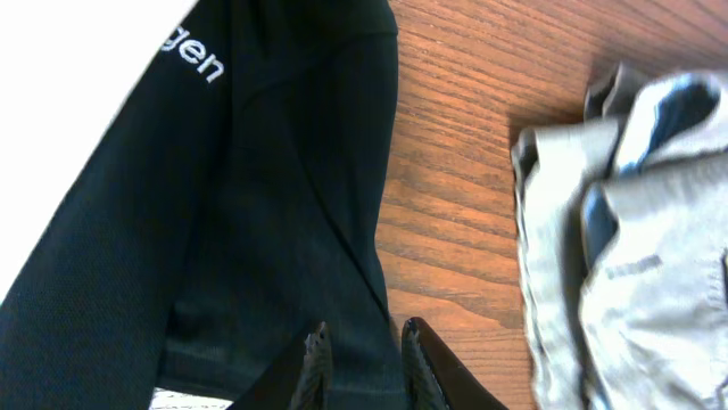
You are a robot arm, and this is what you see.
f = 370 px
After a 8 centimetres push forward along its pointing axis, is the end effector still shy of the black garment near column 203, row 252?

Nope

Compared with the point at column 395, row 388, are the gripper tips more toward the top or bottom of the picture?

The gripper tips are nearer the top of the picture than the point at column 395, row 388.

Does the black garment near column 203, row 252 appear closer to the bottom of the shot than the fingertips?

Nope.

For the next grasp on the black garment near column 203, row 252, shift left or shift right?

Should be left.

